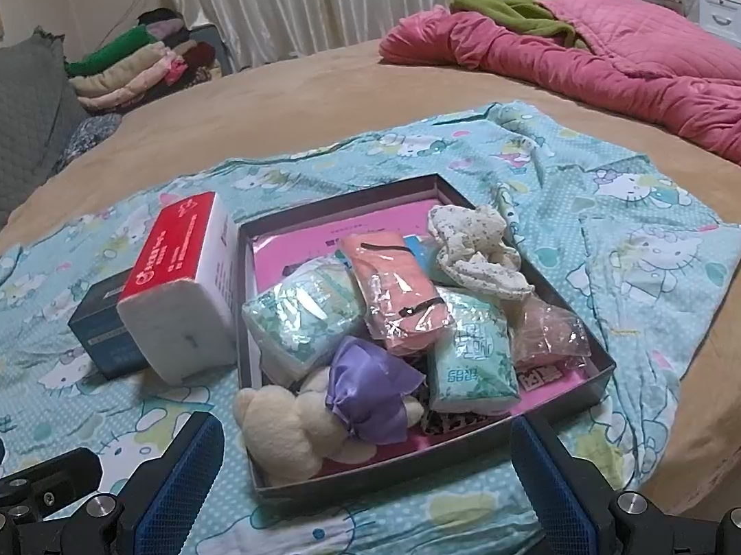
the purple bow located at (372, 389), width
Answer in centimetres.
Approximately 4.2 centimetres
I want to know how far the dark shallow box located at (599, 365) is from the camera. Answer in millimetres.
Approximately 244 millimetres
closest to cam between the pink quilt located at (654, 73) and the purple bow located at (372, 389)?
The purple bow
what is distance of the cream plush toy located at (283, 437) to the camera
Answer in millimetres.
Approximately 213 millimetres
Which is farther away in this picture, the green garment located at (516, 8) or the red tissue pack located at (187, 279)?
The green garment
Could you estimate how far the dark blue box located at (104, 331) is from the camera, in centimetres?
Approximately 32.2 centimetres
